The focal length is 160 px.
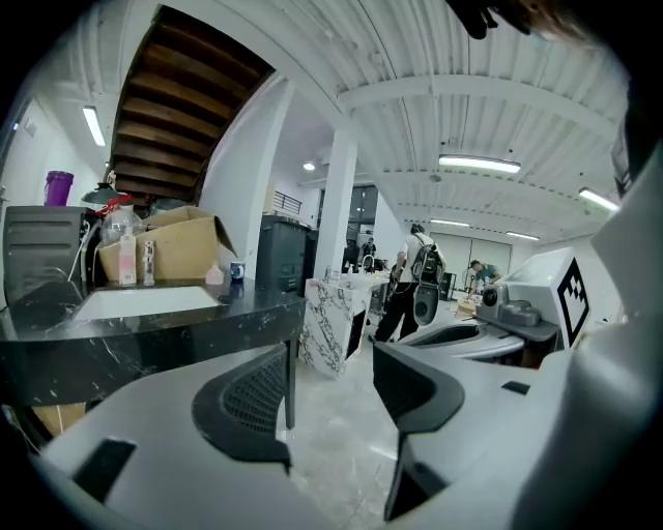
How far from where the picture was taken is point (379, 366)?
3.26 inches

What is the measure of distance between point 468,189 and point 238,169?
4306mm

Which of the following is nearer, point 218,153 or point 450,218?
point 218,153

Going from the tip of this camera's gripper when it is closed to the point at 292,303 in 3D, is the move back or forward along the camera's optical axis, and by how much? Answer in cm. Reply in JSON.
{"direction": "forward", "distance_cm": 44.5}

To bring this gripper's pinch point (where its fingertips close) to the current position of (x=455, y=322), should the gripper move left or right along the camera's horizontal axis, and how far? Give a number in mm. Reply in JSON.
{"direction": "right", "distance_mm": 122}

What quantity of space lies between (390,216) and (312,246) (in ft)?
13.871

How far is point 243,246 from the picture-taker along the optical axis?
42.56 inches

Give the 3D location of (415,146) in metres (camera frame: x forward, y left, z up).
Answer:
(1.962, -1.356, 1.931)

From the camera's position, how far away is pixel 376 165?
2.580m

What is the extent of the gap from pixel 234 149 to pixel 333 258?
1.679 metres

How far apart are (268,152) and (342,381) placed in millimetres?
2017

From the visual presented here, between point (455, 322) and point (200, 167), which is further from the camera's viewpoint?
point (200, 167)

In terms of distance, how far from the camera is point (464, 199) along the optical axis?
3.125 meters

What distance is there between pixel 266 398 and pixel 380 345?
7.5 centimetres

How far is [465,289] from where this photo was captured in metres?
4.844

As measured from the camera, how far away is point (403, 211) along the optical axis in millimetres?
4844

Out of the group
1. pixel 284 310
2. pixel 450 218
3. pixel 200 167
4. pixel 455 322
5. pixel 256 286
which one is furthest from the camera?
pixel 450 218

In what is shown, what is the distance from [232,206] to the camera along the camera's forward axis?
1229 millimetres

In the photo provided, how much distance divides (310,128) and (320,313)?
11.059 ft

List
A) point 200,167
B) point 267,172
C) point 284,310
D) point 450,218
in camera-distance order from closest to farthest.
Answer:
point 284,310, point 267,172, point 200,167, point 450,218

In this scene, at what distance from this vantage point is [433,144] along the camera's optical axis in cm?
177.9

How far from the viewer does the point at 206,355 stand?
0.304 metres

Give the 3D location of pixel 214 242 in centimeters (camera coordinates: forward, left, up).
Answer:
(66.8, 57.4, 11.9)

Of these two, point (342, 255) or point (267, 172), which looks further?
point (342, 255)

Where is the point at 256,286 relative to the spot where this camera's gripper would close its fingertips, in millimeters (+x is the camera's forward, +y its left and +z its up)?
(588, 362, -39)

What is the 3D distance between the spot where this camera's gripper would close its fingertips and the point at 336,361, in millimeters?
1318

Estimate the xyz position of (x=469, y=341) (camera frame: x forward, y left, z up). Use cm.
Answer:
(9.2, -10.9, -5.9)
